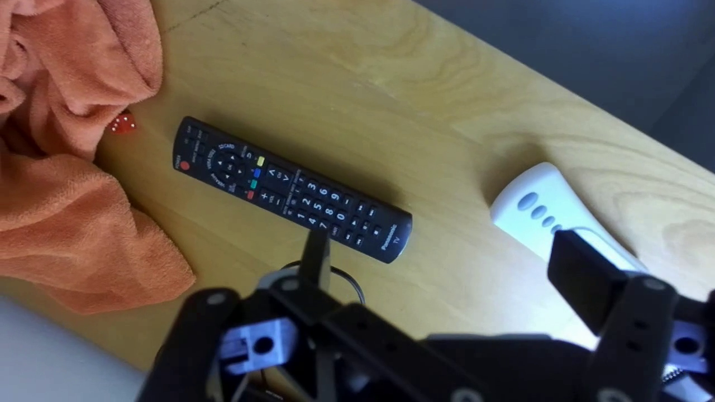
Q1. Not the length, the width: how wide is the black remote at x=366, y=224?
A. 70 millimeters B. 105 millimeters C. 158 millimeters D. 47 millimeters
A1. D. 47 millimeters

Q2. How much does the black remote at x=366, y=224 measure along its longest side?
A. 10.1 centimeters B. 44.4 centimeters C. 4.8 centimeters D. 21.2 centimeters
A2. D. 21.2 centimeters

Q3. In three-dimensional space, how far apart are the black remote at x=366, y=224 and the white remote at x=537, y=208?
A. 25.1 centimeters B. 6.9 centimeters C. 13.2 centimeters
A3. C. 13.2 centimeters

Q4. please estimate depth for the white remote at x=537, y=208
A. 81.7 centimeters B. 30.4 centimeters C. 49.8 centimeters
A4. B. 30.4 centimeters

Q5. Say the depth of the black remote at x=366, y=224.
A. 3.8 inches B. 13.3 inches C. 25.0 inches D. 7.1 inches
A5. B. 13.3 inches

